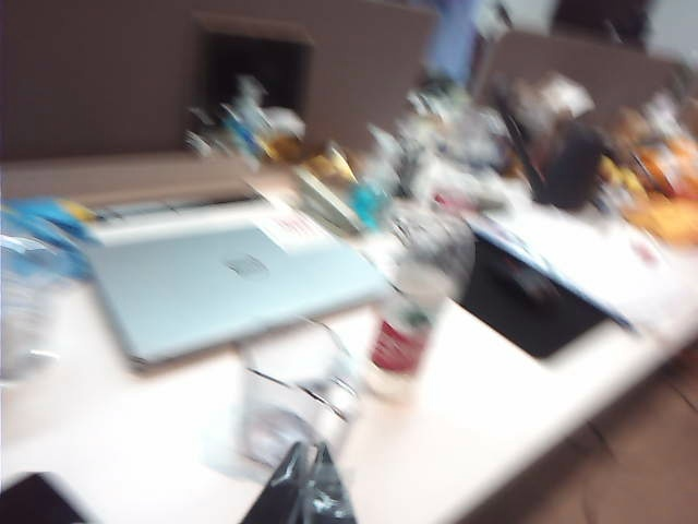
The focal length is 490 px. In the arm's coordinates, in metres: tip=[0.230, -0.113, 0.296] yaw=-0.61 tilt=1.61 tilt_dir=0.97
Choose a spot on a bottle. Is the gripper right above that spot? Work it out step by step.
Bottle: pixel (413, 307)
Spot straight below the gripper: below the image
Gap right in the image: about 0.075 m
Gap up in the image: about 0.303 m
Image right, in the arm's axes = (cos(yaw), sin(yaw)) = (cos(-0.61), sin(-0.61)) = (0.820, -0.573)
Image up, in the arm's axes = (-sin(yaw), cos(yaw)) = (0.573, 0.820)
Move = gap right * image right + gap up * image up = 0.075 * (0.820, -0.573) + 0.303 * (0.573, 0.820) = (0.235, 0.205) m
Target = tip + move = (0.230, -0.113) + (0.235, 0.205) = (0.465, 0.092) m
Length of the move = sqrt(0.235^2 + 0.205^2) = 0.312 m
Lined up (within 0.02 m)? 0.312 >= 0.02, so no
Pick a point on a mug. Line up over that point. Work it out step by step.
Mug: pixel (288, 404)
Spot straight below the gripper: below the image
Gap right in the image: about -0.019 m
Gap up in the image: about 0.204 m
Image right, in the arm's axes = (cos(yaw), sin(yaw)) = (cos(-0.61), sin(-0.61)) = (0.820, -0.573)
Image up, in the arm's axes = (-sin(yaw), cos(yaw)) = (0.573, 0.820)
Move = gap right * image right + gap up * image up = -0.019 * (0.820, -0.573) + 0.204 * (0.573, 0.820) = (0.101, 0.178) m
Target = tip + move = (0.230, -0.113) + (0.101, 0.178) = (0.331, 0.065) m
Length of the move = sqrt(0.101^2 + 0.178^2) = 0.205 m
Lined up to begin with (within 0.02 m)? 0.205 >= 0.02, so no
